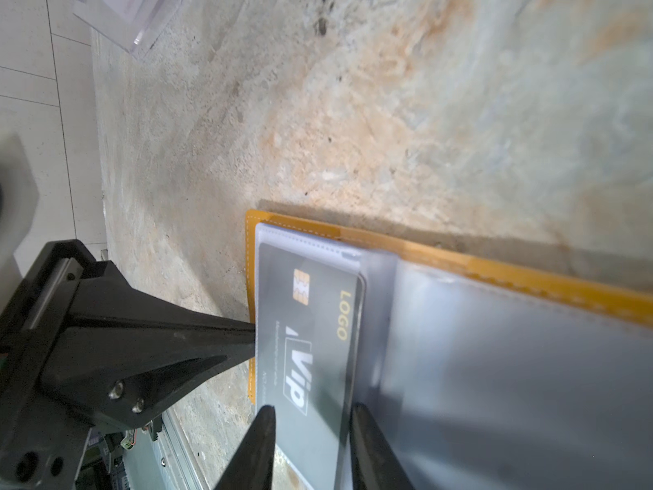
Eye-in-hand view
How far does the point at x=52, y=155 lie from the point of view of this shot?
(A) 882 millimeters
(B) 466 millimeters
(B) 466 millimeters
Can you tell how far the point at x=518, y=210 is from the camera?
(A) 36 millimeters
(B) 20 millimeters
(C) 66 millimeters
(C) 66 millimeters
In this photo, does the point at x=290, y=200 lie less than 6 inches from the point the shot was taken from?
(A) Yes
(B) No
(A) Yes
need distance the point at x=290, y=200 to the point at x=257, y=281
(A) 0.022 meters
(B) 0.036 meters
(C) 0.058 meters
(B) 0.036 meters
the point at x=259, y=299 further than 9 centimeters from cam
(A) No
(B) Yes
(B) Yes
